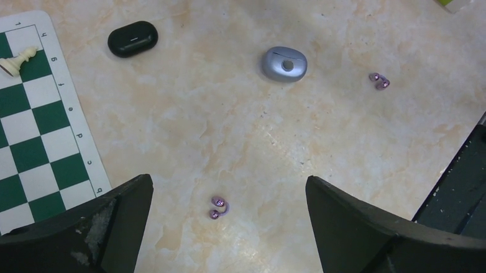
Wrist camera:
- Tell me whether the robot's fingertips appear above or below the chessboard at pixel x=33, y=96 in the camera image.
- Below.
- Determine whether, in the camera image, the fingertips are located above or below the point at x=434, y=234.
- Above.
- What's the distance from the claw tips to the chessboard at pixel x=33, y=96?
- 13 in.
